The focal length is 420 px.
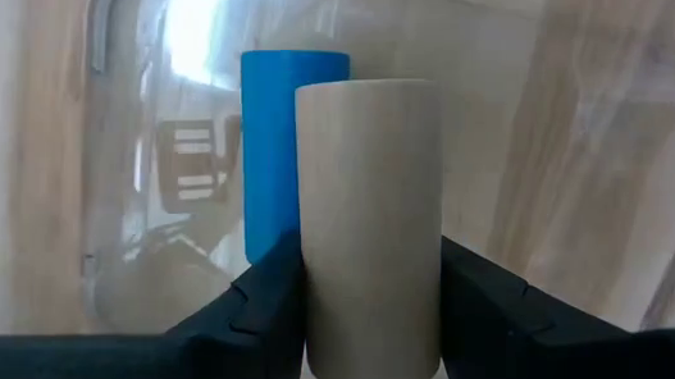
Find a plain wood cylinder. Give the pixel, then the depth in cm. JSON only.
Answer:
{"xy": [369, 229], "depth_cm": 7.6}

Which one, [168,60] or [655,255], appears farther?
[655,255]

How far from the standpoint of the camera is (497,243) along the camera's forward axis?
16.6cm

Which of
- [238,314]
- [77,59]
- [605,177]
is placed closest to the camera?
[238,314]

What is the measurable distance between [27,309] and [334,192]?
0.134 m

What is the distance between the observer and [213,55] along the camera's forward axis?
0.133 metres

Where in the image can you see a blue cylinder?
[293, 151]

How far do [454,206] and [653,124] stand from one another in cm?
8.6

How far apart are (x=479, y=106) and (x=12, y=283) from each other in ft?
0.580

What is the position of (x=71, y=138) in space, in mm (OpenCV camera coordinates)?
(-87, -17, 132)

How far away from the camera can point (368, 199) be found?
76 millimetres

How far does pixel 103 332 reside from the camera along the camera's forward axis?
149 mm

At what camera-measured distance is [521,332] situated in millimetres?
62

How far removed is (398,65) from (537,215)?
0.267 feet

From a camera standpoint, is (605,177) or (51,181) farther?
(605,177)

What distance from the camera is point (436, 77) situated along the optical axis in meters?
0.146

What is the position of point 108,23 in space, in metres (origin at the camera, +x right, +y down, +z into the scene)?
(-0.072, -0.052, 0.126)

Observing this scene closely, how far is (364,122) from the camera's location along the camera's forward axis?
0.074 meters

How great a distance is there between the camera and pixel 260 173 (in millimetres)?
111
